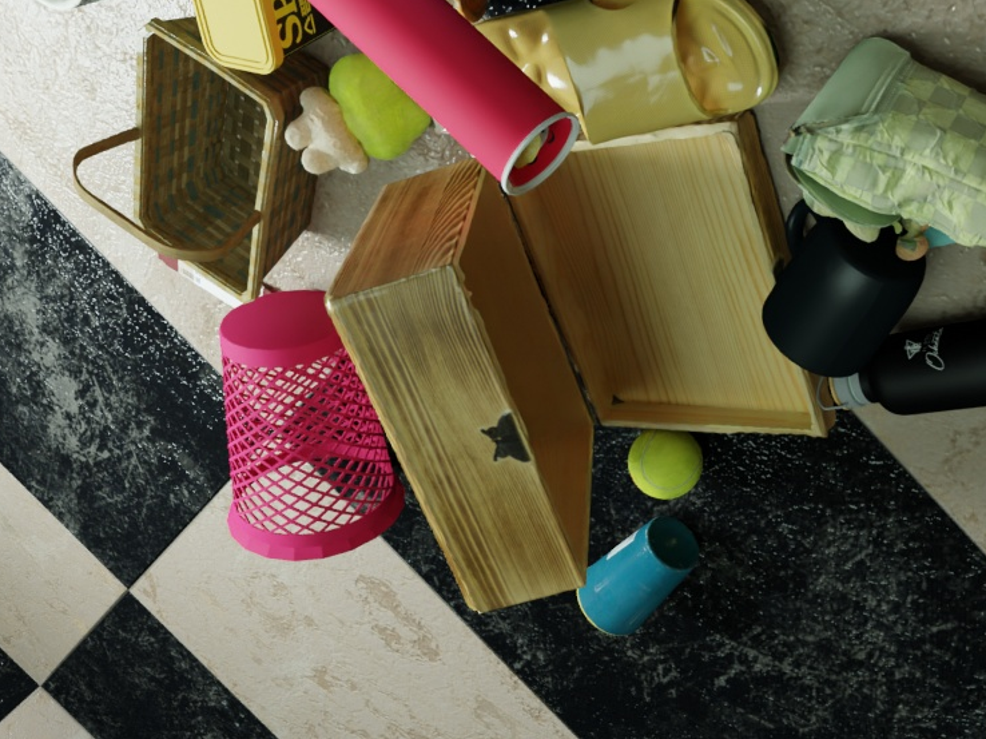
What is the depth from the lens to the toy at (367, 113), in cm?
101.0
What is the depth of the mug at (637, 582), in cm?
117.6
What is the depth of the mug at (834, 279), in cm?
85.8
